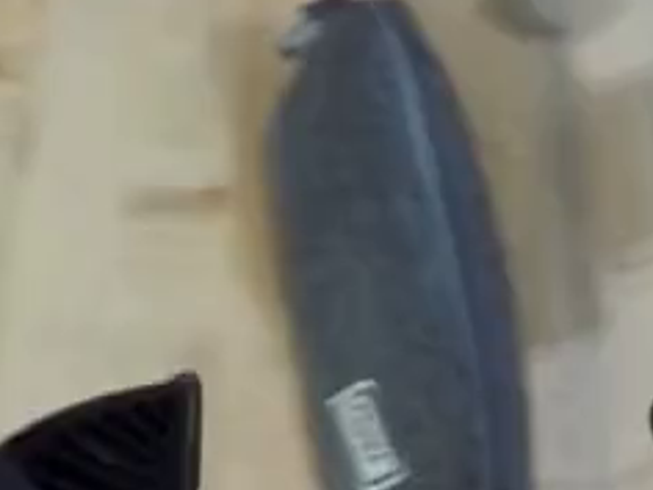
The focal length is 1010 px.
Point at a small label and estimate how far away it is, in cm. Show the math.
Position in the image: (374, 458)
Endpoints: (349, 388), (385, 487)
Span in pixels = √((385 - 349)² + (487 - 388)²) = 105 px
Actual span ≈ 3.7 cm
Distance from the camera = focal length · actual span / span in pixels = 1010 · 3.7 / 105 = 35.6 cm
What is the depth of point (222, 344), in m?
0.414
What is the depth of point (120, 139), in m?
0.449
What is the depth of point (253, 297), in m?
0.423
